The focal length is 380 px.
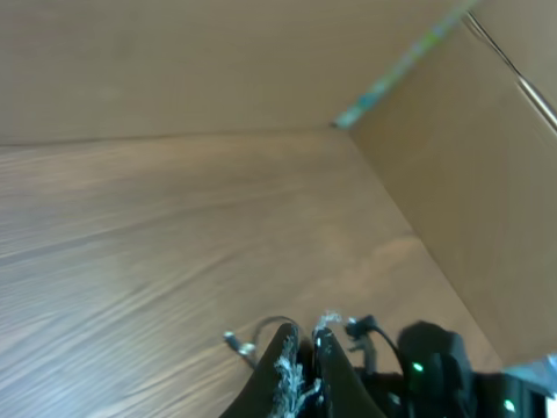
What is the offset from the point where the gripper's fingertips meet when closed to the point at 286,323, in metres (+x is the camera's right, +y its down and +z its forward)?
(0.007, 0.163, 0.555)

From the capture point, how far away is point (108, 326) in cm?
49.9

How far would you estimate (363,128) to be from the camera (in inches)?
44.18

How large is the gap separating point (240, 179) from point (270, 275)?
0.213 meters

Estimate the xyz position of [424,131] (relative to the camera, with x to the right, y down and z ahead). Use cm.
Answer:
(39.9, -21.2, 100.3)

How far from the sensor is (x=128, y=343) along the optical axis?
19.74 inches

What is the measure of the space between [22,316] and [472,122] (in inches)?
38.27

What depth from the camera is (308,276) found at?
0.739 meters

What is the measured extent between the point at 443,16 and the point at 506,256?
61.4 centimetres

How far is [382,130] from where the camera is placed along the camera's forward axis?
1086 mm

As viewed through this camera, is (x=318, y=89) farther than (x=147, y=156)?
Yes

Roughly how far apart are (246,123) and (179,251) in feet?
1.174

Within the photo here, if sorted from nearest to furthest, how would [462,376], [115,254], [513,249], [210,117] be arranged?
[462,376]
[115,254]
[210,117]
[513,249]

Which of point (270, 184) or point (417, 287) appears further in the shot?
point (417, 287)

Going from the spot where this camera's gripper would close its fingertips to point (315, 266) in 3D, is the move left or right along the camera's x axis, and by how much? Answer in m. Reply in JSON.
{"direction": "right", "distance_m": 0.068}

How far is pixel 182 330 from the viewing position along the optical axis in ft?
1.800

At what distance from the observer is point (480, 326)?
99.5 centimetres

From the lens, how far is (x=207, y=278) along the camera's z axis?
2.020ft

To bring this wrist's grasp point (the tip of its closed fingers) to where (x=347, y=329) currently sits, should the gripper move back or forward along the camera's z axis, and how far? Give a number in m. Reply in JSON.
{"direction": "forward", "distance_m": 0.409}

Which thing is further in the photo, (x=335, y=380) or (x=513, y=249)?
(x=513, y=249)

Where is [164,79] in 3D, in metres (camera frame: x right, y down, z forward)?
(-0.175, -0.200, 0.598)

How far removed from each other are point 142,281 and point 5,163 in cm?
24.4

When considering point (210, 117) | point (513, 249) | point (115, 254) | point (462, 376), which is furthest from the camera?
point (513, 249)

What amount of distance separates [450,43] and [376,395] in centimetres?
84.9

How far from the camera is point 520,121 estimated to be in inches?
33.08

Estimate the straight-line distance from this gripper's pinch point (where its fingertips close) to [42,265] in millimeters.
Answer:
506

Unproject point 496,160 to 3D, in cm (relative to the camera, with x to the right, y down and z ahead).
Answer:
(54.3, -12.0, 89.5)
